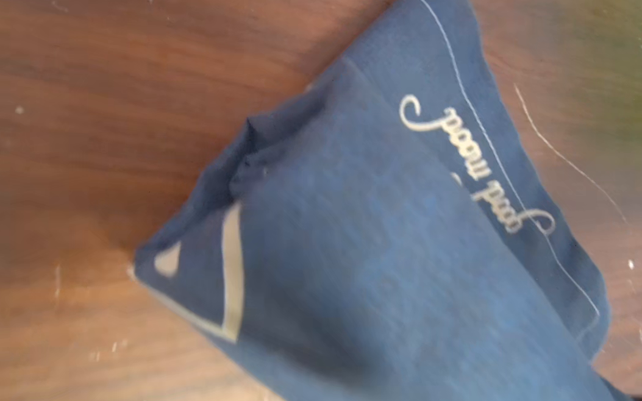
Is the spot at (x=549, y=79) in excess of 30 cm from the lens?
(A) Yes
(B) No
B

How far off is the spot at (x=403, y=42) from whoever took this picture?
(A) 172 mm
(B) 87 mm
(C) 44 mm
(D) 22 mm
A

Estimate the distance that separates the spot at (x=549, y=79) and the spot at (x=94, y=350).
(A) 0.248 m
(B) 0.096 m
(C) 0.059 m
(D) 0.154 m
A

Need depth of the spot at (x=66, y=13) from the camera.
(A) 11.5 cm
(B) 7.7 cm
A

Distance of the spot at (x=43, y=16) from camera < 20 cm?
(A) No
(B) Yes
B

